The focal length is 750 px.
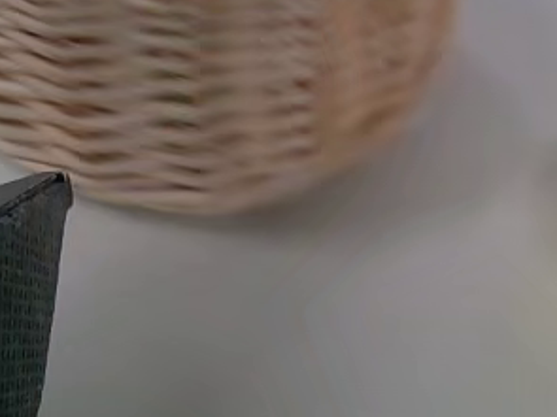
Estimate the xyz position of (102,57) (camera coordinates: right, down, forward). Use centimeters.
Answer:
(-4.2, -3.6, 17.6)

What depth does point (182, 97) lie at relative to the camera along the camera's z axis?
184 mm

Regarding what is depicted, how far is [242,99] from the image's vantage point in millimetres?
186

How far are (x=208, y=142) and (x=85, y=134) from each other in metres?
0.035

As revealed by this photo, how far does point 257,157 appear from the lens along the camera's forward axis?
0.672 feet

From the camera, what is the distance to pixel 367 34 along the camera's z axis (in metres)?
0.193

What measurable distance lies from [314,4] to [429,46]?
62 mm

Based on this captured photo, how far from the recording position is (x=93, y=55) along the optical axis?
17.6cm

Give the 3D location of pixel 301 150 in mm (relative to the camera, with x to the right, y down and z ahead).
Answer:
(6, -17, 211)

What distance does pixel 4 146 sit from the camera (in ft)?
0.734

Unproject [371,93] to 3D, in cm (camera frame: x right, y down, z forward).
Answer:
(2.6, -3.3, 21.4)

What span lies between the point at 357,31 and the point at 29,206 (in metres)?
0.124

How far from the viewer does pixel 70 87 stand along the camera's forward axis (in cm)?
18.8

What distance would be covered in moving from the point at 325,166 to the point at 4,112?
95 millimetres

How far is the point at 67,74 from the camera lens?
18.4 centimetres

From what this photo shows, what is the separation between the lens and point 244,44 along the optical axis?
17.3 cm
